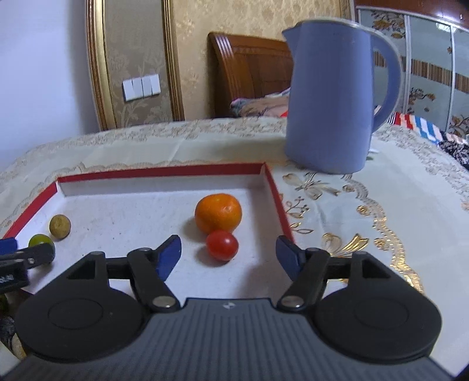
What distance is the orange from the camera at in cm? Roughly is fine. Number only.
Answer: 19
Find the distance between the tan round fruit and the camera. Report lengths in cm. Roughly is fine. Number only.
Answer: 19
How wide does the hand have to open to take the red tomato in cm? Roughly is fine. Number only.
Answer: 3
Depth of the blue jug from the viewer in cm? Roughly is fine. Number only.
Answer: 26
